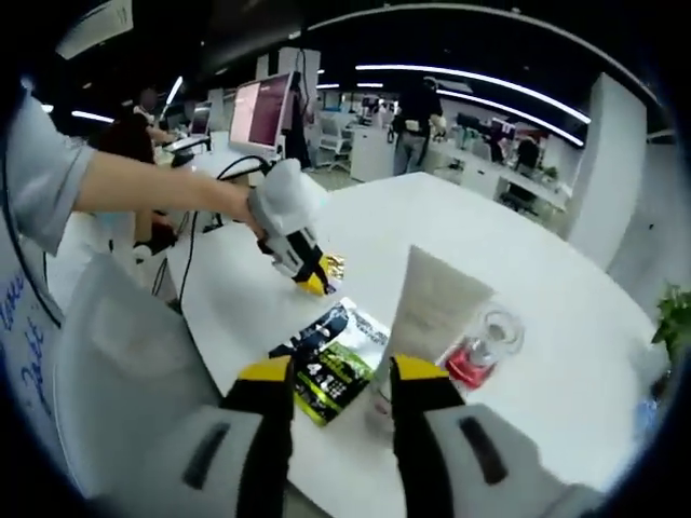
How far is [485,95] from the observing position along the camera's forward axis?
3.069 metres

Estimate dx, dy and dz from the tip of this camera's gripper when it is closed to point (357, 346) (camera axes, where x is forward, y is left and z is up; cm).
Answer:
(14.9, -0.6, -5.8)

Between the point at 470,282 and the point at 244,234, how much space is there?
473mm

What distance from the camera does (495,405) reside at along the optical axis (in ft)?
0.651

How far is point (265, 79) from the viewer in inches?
19.01

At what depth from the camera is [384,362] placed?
0.189 m

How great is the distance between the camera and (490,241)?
545 mm

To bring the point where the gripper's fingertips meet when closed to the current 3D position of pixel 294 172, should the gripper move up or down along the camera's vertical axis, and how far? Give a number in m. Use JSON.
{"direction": "up", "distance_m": 0.141}

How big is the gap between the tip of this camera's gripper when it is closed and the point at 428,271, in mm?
62

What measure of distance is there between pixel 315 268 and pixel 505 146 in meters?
4.410

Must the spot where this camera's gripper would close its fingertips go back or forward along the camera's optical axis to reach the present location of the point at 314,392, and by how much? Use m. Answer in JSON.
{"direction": "forward", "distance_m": 0.094}

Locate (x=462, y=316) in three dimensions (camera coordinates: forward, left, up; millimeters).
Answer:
(124, -74, -36)

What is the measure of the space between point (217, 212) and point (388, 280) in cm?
29.0

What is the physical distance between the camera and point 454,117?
3749 mm

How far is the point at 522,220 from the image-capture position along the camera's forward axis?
0.734 metres

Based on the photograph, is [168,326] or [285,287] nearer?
[168,326]

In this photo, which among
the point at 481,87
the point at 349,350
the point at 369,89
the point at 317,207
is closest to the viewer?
the point at 317,207

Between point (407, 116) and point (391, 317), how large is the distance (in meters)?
2.382

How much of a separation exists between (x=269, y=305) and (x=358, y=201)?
44.6 cm

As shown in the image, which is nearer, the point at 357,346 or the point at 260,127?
the point at 357,346

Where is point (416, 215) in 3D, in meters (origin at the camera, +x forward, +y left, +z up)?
(0.619, -0.206, 0.124)

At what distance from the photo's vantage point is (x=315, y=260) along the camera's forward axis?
1.088 feet

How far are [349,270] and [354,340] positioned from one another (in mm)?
147

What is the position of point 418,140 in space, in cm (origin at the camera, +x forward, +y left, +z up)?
(206.7, -77.8, 123.5)

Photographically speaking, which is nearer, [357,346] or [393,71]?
[357,346]

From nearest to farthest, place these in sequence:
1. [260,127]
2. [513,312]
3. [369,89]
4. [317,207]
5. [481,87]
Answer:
1. [317,207]
2. [513,312]
3. [260,127]
4. [481,87]
5. [369,89]

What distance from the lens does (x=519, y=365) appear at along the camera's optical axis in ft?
0.793
